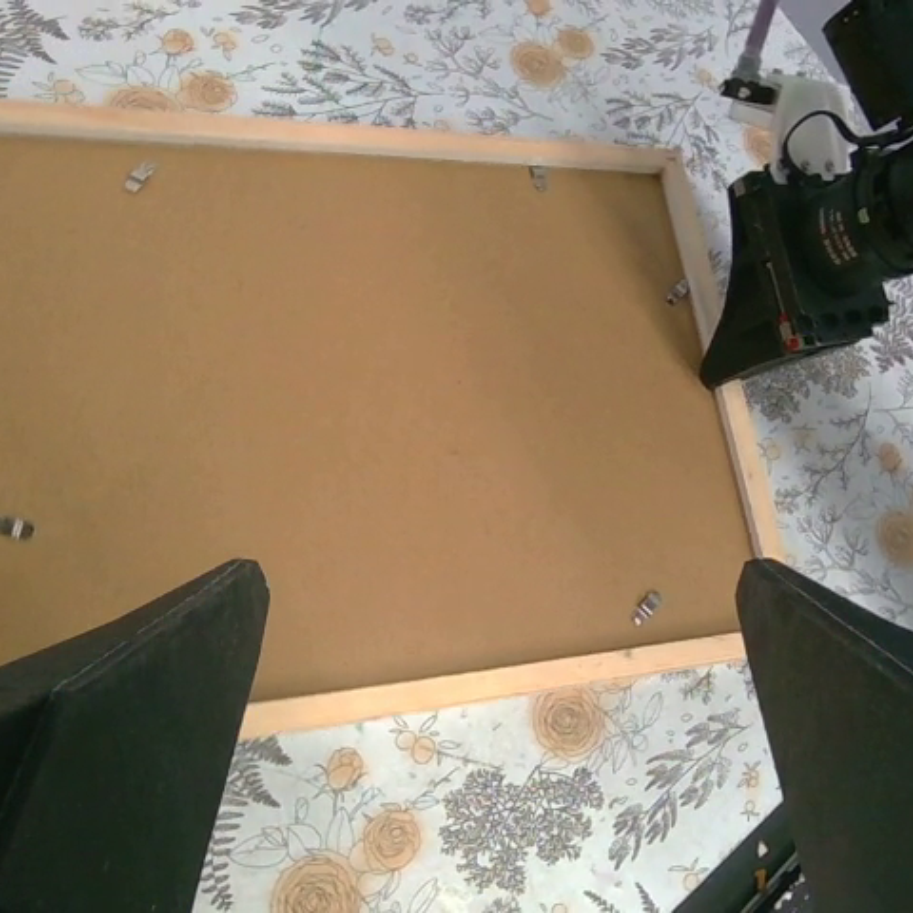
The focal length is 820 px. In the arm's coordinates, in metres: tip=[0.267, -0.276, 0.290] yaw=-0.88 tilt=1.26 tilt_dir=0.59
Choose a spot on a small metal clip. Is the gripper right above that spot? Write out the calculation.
Small metal clip: at (12, 527)
Where the gripper would land: (336, 699)
Error right in the picture ≈ -0.153 m
Error up in the picture ≈ 0.071 m
Picture right, in the arm's axes = (cos(yaw), sin(yaw)) = (cos(-0.88), sin(-0.88)) = (0.637, -0.771)
Picture up, in the arm's axes = (-sin(yaw), cos(yaw)) = (0.771, 0.637)
Move = error right × picture right + error up × picture up = -0.153 × (0.637, -0.771) + 0.071 × (0.771, 0.637) = (-0.043, 0.163) m
Goal = tip + move = (0.267, -0.276) + (-0.043, 0.163) = (0.224, -0.113) m
Length of the move = √((-0.043)² + 0.163²) = 0.169 m
Lined up (within 0.02 m)? 0.169 ≥ 0.02, so no
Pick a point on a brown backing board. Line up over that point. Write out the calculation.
Brown backing board: at (326, 362)
Where the gripper would land: (336, 699)
Error right in the picture ≈ -0.020 m
Error up in the picture ≈ 0.176 m
Picture right, in the arm's axes = (cos(yaw), sin(yaw)) = (cos(-0.88), sin(-0.88)) = (0.637, -0.771)
Picture up, in the arm's axes = (-sin(yaw), cos(yaw)) = (0.771, 0.637)
Move = error right × picture right + error up × picture up = -0.020 × (0.637, -0.771) + 0.176 × (0.771, 0.637) = (0.123, 0.128) m
Goal = tip + move = (0.267, -0.276) + (0.123, 0.128) = (0.390, -0.148) m
Length of the move = √(0.123² + 0.128²) = 0.178 m
Lined up before the move (within 0.02 m)? 0.178 ≥ 0.02, so no
